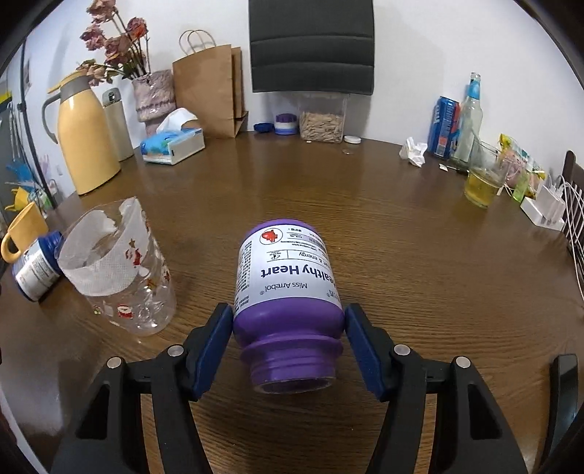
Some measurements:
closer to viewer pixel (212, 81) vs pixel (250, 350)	Pixel (250, 350)
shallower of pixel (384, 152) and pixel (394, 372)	Pixel (394, 372)
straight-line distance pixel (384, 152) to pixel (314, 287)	44.3 cm
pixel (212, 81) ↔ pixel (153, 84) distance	18.1 cm
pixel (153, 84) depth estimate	41.2 cm
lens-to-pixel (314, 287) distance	11.1 cm
